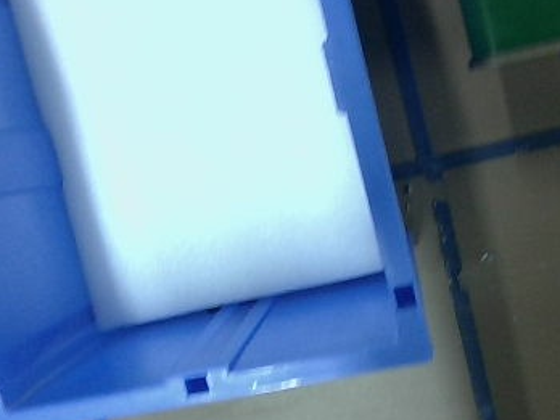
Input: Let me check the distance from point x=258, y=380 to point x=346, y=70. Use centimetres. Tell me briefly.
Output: The direct distance between point x=258, y=380 and point x=346, y=70 works out to 13.3 cm.
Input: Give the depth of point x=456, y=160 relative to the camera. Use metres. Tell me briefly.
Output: Point x=456, y=160 appears at a camera distance of 0.423 m.
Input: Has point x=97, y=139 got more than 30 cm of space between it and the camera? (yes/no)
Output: Yes.
